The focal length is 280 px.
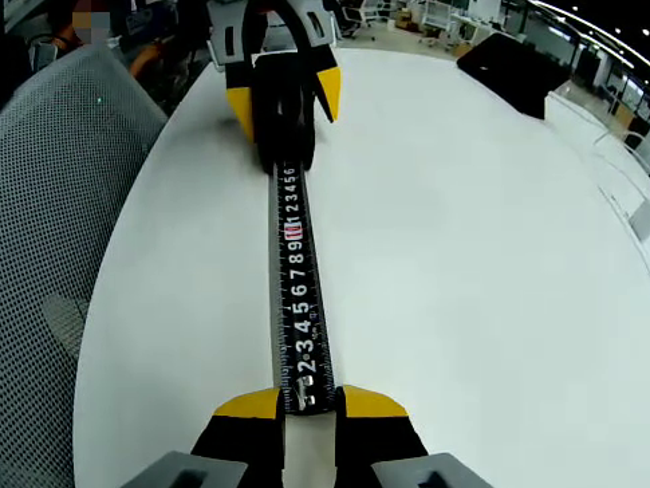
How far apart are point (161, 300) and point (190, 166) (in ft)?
0.43

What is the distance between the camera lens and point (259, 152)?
216 millimetres

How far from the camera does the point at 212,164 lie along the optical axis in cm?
22.9

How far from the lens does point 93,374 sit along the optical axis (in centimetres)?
11.2

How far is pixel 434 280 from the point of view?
164 millimetres

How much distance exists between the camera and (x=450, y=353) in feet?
0.45

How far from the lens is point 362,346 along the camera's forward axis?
139 mm

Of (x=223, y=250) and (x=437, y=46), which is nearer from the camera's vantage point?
(x=223, y=250)

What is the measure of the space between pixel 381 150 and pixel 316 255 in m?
0.13

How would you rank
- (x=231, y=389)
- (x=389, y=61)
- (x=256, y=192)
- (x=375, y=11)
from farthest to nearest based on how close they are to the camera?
(x=375, y=11) > (x=389, y=61) > (x=256, y=192) > (x=231, y=389)

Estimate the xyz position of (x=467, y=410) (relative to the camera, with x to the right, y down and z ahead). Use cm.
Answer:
(7.5, 8.6, 11.6)

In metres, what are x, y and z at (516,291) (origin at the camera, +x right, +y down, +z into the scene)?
(0.131, 0.032, 0.160)

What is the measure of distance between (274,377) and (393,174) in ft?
0.57

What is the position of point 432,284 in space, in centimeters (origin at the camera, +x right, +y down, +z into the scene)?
(6.5, 2.4, 16.2)

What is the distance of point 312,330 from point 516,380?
0.408ft

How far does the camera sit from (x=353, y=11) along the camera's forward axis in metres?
2.35

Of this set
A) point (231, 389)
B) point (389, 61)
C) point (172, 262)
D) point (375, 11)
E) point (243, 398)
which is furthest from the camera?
point (375, 11)

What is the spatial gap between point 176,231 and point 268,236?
0.07 metres

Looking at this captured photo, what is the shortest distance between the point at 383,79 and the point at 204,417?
445 millimetres

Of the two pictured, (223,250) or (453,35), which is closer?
(223,250)

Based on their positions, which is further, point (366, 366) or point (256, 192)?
point (256, 192)

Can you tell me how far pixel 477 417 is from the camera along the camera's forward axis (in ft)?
0.37

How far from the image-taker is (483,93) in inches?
15.62
